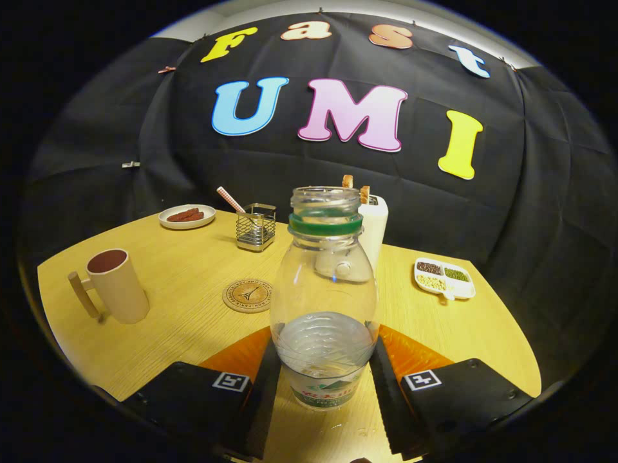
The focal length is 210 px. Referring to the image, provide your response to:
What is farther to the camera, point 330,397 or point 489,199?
point 489,199

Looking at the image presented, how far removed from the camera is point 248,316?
0.881ft

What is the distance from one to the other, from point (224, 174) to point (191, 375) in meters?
0.821

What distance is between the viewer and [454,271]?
0.420 metres

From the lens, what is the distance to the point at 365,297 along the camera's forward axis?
3.61 inches

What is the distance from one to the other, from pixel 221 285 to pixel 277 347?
269 mm

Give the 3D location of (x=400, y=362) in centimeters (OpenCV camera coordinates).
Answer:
(4.4, 7.6, 7.9)

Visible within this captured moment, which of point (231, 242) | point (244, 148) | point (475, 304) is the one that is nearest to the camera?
point (475, 304)

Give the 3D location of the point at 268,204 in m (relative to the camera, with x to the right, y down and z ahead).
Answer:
(-0.150, -0.115, 0.756)

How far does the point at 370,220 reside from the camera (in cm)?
34.5

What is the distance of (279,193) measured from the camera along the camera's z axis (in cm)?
73.4

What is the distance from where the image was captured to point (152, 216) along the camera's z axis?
644mm

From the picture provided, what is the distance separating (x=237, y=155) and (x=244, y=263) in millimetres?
528

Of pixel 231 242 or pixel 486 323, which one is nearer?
pixel 486 323

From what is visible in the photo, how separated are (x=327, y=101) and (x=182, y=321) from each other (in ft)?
2.574

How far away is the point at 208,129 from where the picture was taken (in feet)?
2.336

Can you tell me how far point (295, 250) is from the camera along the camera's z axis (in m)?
0.096
